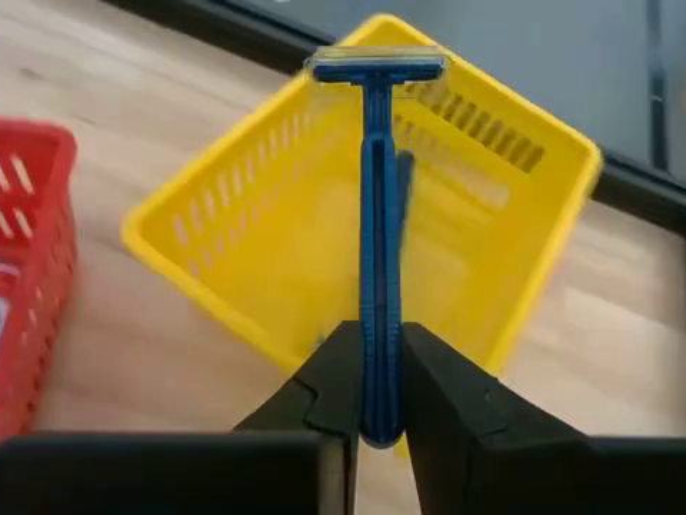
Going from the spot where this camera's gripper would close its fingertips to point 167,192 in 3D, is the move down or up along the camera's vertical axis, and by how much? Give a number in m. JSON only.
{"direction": "up", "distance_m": 0.039}

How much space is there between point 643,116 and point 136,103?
6.608 ft

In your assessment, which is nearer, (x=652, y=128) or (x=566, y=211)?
(x=566, y=211)

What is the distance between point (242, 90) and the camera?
247 mm

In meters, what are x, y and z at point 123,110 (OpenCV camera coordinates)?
(-0.107, -0.071, 0.226)

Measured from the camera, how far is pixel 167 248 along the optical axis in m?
0.156

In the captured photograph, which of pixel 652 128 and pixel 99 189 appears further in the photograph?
pixel 652 128

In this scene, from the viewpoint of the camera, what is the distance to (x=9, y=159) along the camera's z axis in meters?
0.147

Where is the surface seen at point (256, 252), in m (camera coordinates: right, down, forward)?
(-0.037, -0.002, 0.197)

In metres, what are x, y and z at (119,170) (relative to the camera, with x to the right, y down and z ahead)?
(-0.101, -0.039, 0.209)

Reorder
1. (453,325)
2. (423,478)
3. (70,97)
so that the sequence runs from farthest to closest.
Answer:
(70,97), (453,325), (423,478)

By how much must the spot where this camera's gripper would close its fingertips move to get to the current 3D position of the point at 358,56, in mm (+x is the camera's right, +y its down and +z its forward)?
(-7, -68, 4)

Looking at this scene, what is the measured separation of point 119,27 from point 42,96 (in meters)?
0.061

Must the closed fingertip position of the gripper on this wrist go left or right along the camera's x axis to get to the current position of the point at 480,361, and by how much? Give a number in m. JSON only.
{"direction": "right", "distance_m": 0.033}

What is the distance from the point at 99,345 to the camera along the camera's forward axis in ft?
0.562

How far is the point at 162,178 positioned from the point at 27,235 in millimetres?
61

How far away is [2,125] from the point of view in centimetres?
14.1

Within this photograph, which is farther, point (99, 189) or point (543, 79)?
point (543, 79)

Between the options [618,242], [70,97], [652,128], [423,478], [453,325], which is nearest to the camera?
[423,478]

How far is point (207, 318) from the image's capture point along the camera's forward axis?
7.26 inches

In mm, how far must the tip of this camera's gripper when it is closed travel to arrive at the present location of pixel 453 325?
92

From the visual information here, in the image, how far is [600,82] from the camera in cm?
179.4

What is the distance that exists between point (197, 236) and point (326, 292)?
0.188 feet

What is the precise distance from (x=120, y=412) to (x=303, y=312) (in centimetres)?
7.5

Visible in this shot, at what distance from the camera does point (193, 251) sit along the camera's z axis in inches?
6.69

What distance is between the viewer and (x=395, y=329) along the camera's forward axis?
9.7 centimetres

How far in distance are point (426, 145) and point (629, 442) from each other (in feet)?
0.673
